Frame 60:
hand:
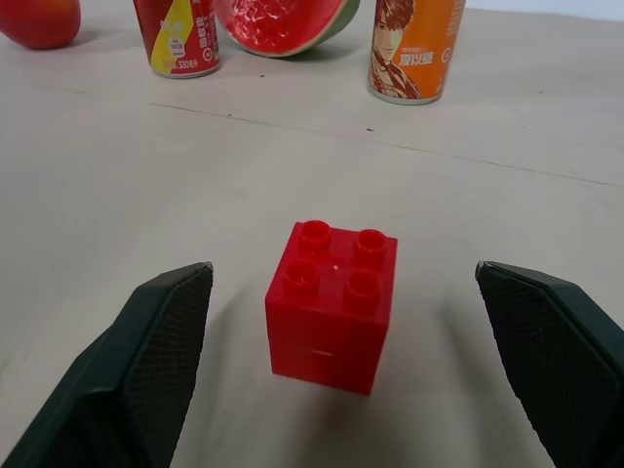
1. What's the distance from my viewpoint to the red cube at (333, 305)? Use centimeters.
About 9.6 cm
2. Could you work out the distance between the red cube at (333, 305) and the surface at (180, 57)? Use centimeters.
About 28.7 cm
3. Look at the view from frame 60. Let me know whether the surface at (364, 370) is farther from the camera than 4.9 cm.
Yes
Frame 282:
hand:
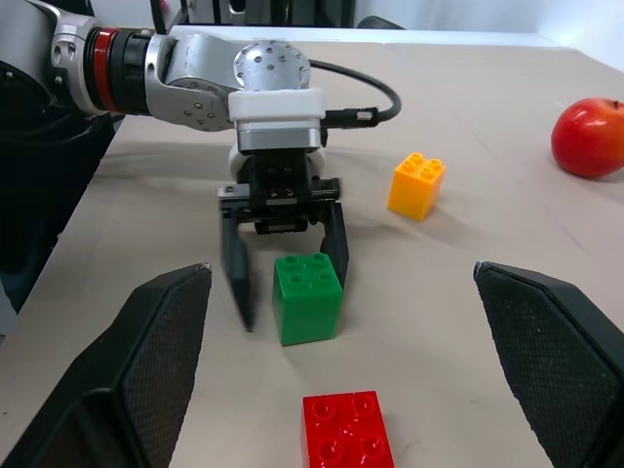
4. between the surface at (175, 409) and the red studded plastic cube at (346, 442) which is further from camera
The red studded plastic cube at (346, 442)
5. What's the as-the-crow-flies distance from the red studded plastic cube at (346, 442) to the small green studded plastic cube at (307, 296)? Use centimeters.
About 7.2 cm
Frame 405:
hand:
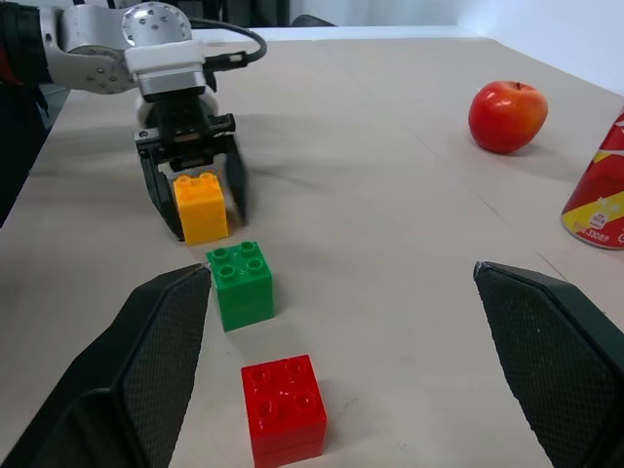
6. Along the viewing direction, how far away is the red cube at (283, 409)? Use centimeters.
About 16.8 cm
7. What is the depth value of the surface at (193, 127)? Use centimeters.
About 29.3 cm
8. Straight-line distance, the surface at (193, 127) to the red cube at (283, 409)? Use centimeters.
About 21.4 cm
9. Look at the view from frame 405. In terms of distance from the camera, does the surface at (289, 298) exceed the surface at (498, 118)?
No
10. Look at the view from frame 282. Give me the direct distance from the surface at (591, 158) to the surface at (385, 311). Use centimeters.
About 28.9 cm
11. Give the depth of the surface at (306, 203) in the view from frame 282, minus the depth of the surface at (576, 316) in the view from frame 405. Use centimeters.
19.0 cm
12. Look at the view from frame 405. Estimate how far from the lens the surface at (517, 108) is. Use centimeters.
About 40.0 cm
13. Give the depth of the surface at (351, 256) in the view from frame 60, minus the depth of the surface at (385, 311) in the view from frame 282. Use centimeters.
-14.1 cm
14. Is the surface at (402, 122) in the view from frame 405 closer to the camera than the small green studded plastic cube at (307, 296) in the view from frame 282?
No
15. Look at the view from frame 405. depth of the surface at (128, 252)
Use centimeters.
About 28.0 cm
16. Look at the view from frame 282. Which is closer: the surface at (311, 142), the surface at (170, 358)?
The surface at (170, 358)
